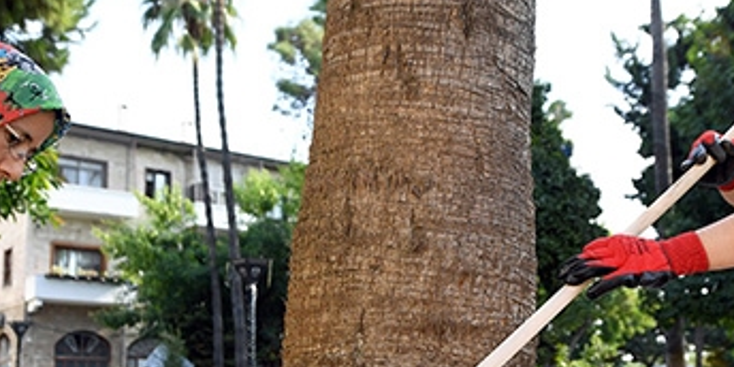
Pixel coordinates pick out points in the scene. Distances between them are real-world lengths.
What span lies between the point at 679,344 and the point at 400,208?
2288 centimetres

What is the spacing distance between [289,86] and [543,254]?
24.1 m

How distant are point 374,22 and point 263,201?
2965 centimetres

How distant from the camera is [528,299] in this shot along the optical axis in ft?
7.99

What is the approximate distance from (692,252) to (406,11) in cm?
83

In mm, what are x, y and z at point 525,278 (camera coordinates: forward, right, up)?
(2444, 356, -213)

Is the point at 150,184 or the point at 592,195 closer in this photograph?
the point at 592,195

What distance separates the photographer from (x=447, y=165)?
2.37 m

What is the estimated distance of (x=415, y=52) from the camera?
7.93ft

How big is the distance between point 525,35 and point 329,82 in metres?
0.47

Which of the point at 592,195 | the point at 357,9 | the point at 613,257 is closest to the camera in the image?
the point at 613,257

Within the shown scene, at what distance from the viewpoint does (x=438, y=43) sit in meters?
2.42

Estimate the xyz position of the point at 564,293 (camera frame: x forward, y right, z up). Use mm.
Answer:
(2118, 383, -213)

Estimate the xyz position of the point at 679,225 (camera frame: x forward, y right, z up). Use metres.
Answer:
(14.94, 4.25, -0.57)

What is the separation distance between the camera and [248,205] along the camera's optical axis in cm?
3217

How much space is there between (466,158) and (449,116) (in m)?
0.10

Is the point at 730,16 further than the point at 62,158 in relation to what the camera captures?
No

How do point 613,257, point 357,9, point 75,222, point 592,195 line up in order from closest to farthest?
point 613,257, point 357,9, point 592,195, point 75,222

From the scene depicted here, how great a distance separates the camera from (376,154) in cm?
238

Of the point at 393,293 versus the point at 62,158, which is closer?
the point at 393,293

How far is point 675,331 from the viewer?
24348mm

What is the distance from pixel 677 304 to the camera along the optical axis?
17.1 metres

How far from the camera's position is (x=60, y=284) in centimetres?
3524
